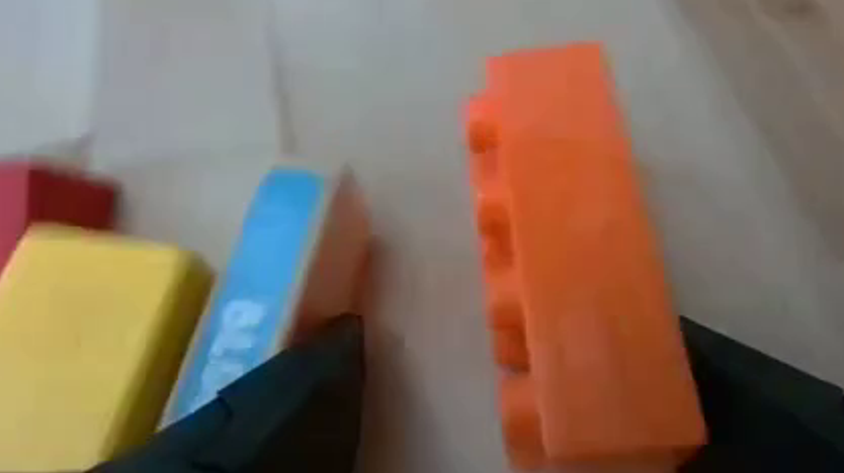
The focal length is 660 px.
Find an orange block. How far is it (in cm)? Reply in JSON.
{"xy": [577, 257], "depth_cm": 9.1}
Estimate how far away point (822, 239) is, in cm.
12.0
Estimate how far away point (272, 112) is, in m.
0.148
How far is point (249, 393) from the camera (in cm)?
7.5
